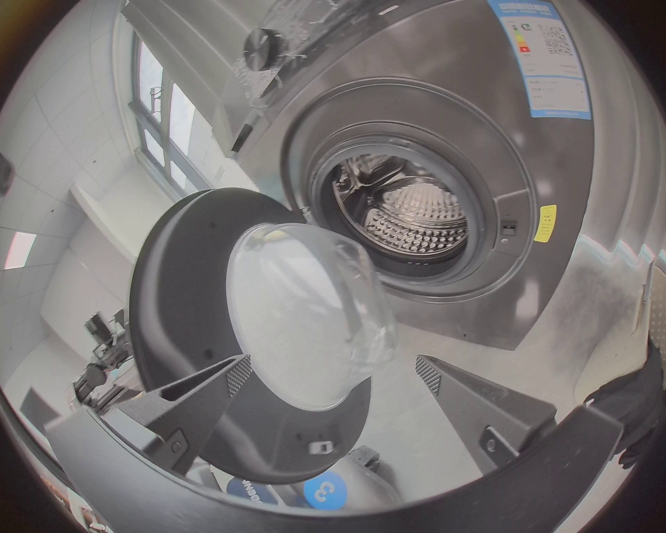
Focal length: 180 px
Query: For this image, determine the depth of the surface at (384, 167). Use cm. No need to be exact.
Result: 51 centimeters
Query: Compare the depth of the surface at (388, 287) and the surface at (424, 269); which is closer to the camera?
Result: the surface at (424, 269)
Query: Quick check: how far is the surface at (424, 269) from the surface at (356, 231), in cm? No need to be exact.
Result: 20 centimeters
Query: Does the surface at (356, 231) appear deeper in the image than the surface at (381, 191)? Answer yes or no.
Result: no
